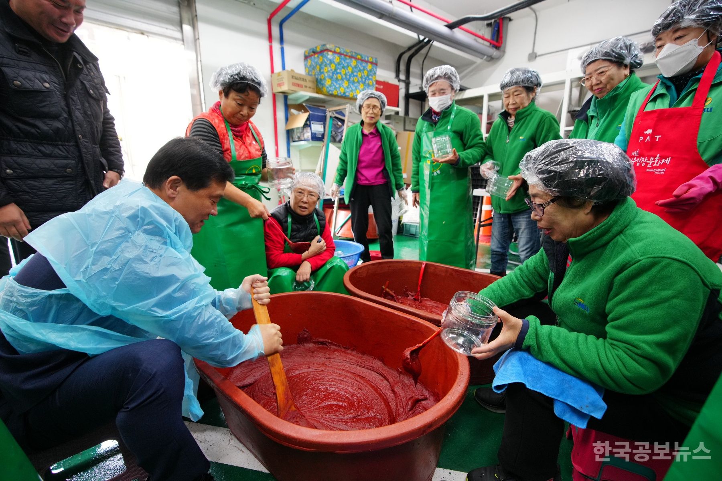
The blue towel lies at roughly 89.0 centimeters from the camera.
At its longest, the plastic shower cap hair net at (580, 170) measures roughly 26.4 centimeters.
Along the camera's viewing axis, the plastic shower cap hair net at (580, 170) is 90.9 centimeters out.
